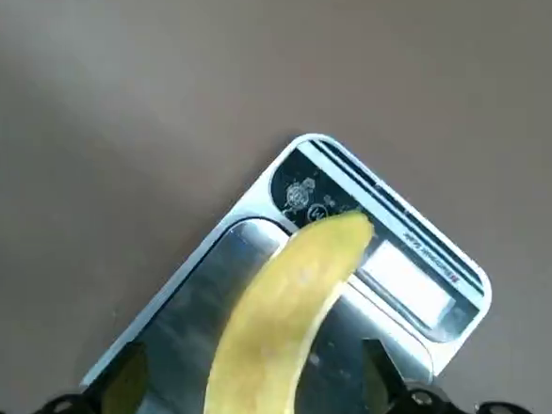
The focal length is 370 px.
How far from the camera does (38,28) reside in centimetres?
21.4

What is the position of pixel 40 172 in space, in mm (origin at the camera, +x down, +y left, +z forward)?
(-20, 135, 208)

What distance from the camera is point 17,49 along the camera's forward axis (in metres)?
0.21

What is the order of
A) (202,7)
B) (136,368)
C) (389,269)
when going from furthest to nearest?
(202,7) > (389,269) > (136,368)

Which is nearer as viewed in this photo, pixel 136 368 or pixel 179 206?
pixel 136 368

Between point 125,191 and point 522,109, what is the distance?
251 mm

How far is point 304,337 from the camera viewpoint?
159mm

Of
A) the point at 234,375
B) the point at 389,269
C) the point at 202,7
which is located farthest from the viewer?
the point at 202,7

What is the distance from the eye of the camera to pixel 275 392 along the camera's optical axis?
0.15m

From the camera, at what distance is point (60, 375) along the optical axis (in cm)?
20.1

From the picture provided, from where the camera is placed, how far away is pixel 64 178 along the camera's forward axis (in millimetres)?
209

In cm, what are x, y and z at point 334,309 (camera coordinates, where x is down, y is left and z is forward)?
(5.5, -3.1, 19.4)

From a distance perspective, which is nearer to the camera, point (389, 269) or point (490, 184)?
point (389, 269)

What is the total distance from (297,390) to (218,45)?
202 mm

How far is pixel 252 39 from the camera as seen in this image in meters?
0.22

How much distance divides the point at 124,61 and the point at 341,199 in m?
0.15

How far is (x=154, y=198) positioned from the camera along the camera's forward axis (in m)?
0.21

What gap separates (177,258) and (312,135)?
103mm

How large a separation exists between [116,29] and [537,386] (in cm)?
33.6

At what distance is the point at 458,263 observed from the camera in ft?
0.66

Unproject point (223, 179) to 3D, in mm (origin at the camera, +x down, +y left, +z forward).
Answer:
(-16, 31, 214)

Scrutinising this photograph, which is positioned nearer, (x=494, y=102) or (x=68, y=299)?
(x=68, y=299)

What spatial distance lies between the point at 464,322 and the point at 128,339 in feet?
0.60
